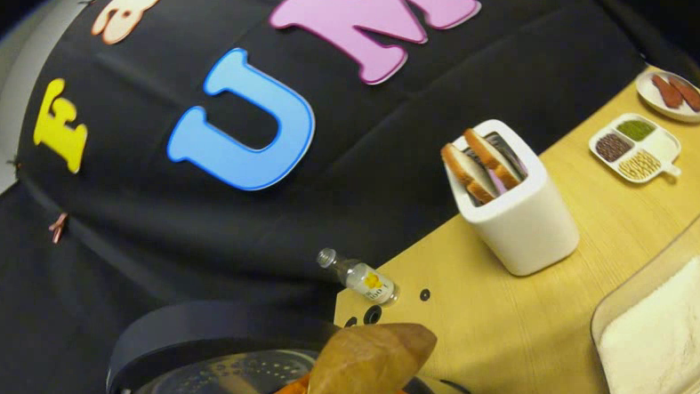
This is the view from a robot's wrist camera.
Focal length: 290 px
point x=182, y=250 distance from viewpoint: 25 inches
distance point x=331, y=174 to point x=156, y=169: 17 inches
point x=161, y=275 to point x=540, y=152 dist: 41 inches
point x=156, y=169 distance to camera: 23 inches
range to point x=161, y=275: 25 inches
